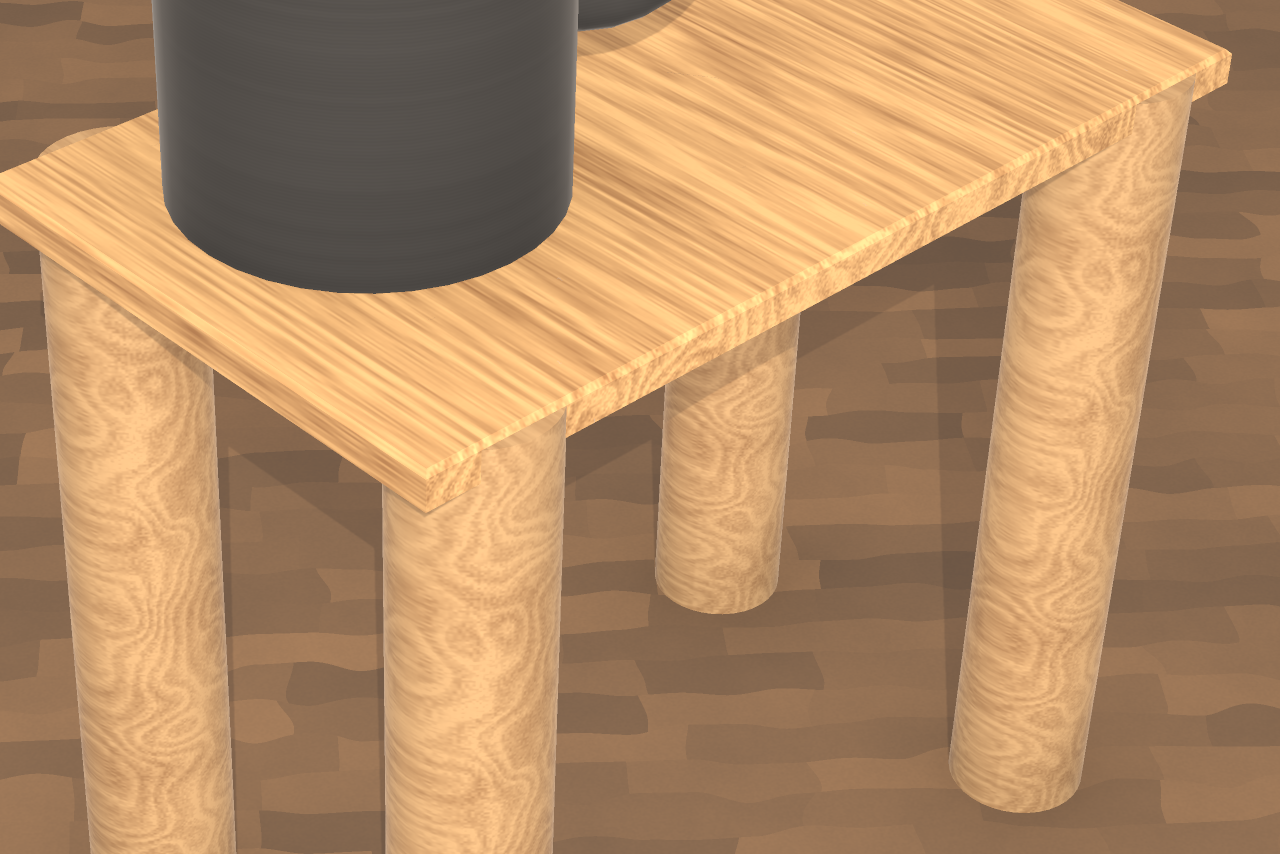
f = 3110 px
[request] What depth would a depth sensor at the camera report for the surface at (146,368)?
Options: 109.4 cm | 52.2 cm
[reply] 52.2 cm
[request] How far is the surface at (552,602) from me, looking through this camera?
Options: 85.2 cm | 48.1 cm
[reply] 48.1 cm
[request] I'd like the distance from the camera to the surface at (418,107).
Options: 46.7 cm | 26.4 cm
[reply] 46.7 cm
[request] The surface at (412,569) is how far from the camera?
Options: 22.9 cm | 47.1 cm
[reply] 47.1 cm
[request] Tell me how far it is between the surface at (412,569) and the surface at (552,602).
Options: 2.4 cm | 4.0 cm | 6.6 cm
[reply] 2.4 cm
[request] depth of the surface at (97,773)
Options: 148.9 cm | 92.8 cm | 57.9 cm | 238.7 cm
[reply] 57.9 cm
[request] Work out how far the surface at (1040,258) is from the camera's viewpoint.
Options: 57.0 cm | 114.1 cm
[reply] 57.0 cm
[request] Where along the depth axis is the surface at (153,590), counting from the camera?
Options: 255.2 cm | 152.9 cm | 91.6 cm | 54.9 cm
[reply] 54.9 cm
